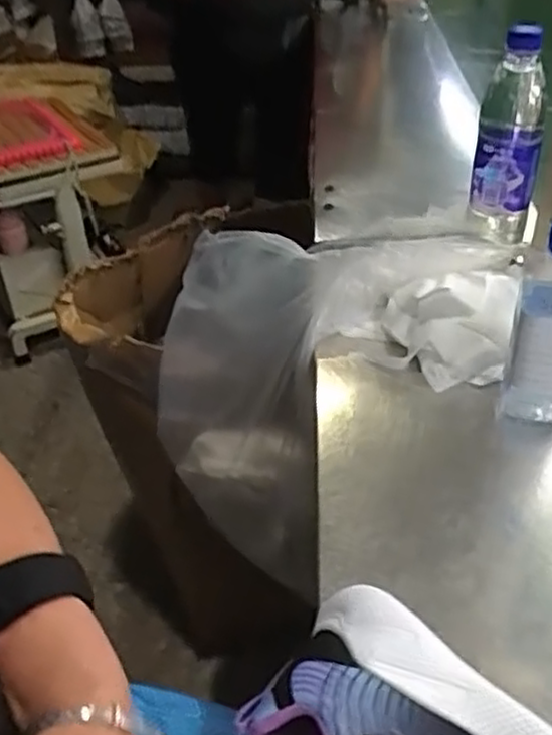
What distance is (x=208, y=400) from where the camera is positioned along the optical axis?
0.859 meters

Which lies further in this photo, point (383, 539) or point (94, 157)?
point (94, 157)

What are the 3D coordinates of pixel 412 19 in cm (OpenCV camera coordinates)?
(31.0, -78.8, 165.4)

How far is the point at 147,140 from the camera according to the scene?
2251 mm

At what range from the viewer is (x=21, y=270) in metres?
1.657

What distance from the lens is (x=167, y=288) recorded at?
1207 mm

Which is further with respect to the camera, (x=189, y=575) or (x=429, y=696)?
(x=189, y=575)

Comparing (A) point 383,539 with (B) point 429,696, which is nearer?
(B) point 429,696

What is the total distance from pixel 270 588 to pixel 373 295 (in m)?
0.635

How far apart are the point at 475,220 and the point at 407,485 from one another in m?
0.309

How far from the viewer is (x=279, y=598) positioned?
45.21 inches

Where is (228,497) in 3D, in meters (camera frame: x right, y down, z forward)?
(-0.055, 0.153, 0.866)

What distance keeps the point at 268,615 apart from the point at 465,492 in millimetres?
707

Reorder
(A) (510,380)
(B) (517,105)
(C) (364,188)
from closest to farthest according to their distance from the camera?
(A) (510,380) < (B) (517,105) < (C) (364,188)

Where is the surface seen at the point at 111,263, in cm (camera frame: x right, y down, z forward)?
(-24.7, -15.6, 112.6)

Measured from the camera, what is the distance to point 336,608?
1.257ft

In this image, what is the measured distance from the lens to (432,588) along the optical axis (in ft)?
1.537

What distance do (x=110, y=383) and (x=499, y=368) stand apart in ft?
1.816

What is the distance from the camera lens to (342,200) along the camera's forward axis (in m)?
0.870

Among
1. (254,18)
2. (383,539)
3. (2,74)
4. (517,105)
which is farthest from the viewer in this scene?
(2,74)

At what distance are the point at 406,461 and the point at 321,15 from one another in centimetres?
127.2

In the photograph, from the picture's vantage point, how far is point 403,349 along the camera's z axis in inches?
25.43

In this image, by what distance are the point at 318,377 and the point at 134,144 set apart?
1.802 metres
